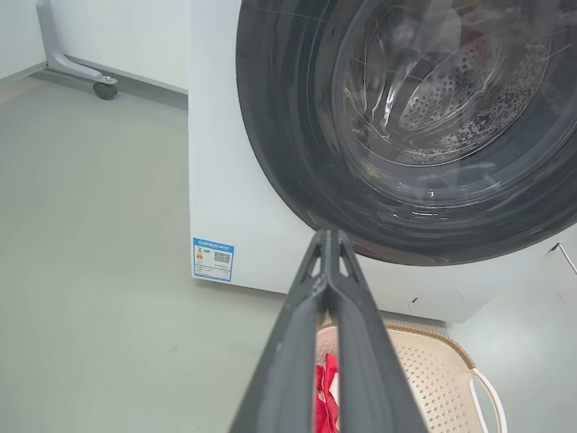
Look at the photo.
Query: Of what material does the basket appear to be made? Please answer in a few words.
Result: It appears to be plastic.
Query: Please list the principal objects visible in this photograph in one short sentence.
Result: The photograph shows a front-loading washing machine, a basket containing red and white items, a caster wheel on a stand, and part of a gripper.
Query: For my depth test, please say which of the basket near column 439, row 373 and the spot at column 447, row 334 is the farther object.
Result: The spot at column 447, row 334.
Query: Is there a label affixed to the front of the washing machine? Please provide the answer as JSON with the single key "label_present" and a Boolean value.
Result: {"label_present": true}
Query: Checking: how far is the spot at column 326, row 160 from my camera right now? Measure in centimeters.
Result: 38.8 centimetres.
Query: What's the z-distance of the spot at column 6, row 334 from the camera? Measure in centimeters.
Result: 43.8 centimetres.
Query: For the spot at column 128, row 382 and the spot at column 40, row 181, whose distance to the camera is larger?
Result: The spot at column 40, row 181.
